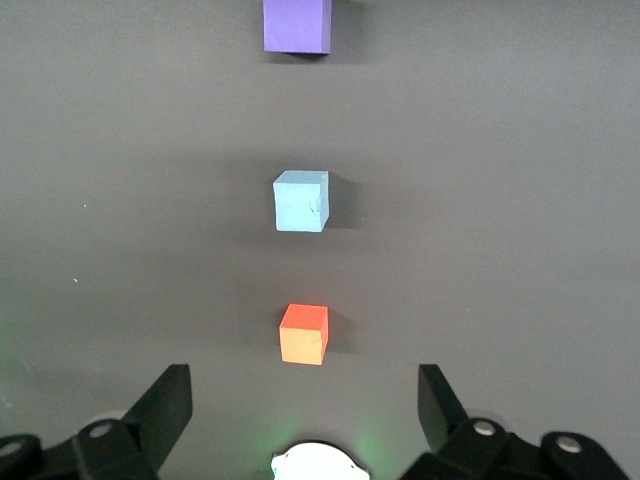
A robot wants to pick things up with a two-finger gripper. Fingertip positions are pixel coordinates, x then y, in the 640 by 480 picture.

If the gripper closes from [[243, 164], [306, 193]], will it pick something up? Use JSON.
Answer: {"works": false, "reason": "finger_hits_object"}

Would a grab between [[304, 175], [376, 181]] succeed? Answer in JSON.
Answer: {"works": false, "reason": "finger_hits_object"}

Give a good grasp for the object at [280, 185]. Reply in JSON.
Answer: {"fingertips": [[272, 203], [335, 195]]}

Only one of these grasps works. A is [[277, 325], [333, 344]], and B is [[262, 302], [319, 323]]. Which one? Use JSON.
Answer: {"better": "A", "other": "finger_hits_object"}

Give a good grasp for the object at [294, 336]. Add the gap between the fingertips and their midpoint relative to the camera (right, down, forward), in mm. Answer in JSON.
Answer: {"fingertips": [[276, 331], [334, 337]], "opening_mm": 89, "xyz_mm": [-26, 139, 580]}

